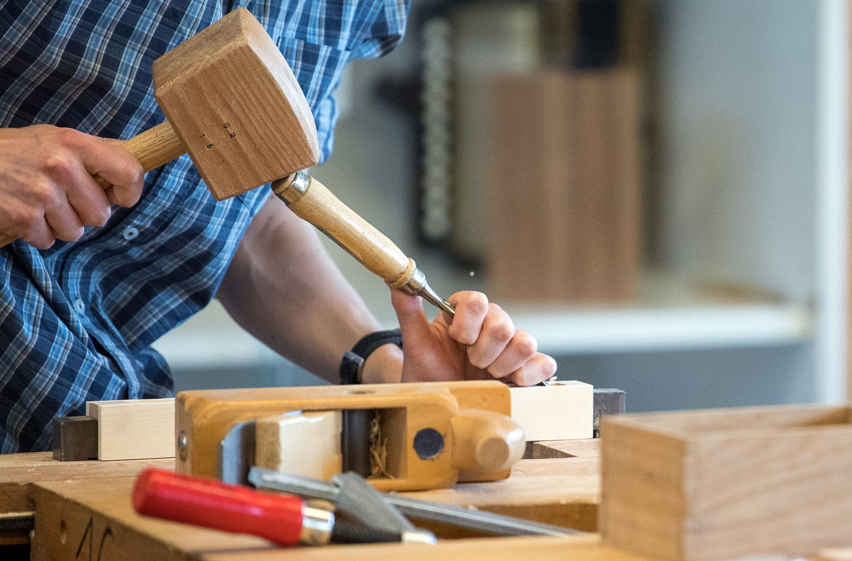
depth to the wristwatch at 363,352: 46in
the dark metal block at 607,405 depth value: 39in
